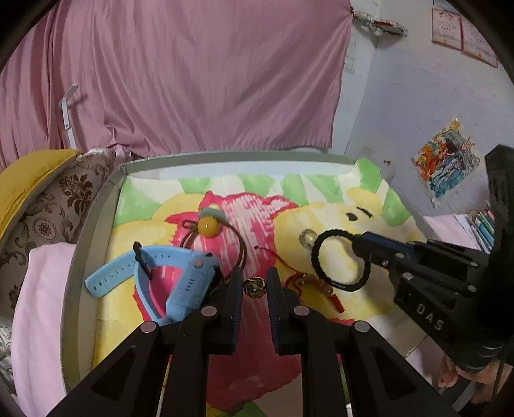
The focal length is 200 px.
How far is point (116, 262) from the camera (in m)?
0.112
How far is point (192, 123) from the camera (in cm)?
89.3
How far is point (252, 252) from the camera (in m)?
0.161
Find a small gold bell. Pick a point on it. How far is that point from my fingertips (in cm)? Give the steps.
Where the fingertips would meet: at (254, 275), depth: about 13.1 cm
Small gold bell: at (253, 287), depth: about 12.4 cm
Forward = object depth - fingertip depth = 12.4 - 13.1 = -0.7 cm
Right of the fingertips: about 0.0 cm
Down from the fingertips: about 0.7 cm
Distance = sqrt(forward^2 + right^2 + down^2) = sqrt((-0.7)^2 + 0.0^2 + 0.7^2) = 1.0 cm
